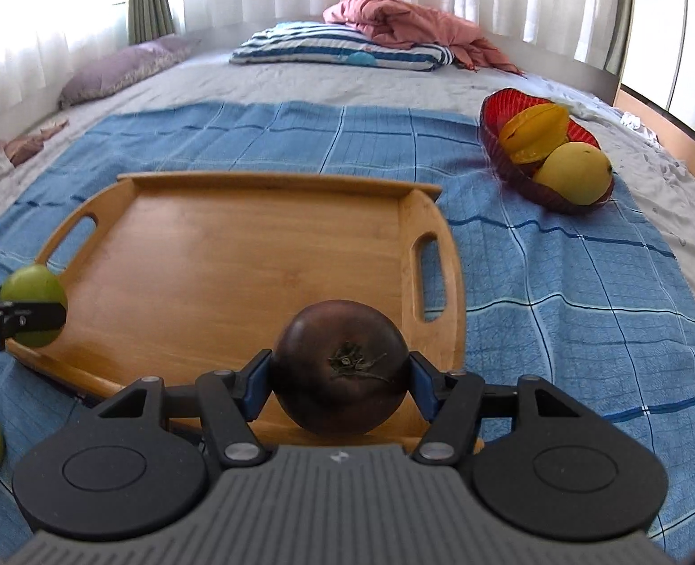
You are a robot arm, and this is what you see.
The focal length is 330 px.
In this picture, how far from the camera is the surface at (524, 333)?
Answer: 21.7cm.
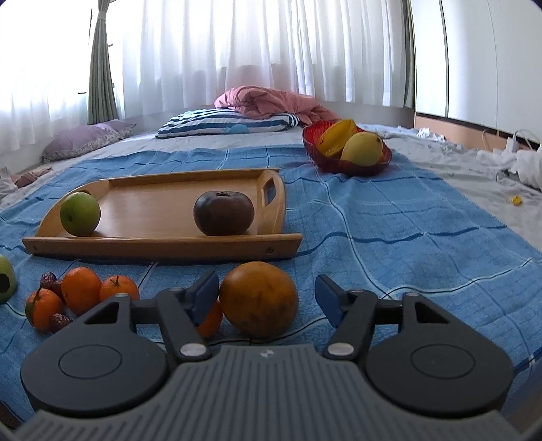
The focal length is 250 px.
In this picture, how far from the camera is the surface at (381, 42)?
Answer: 137.6cm.
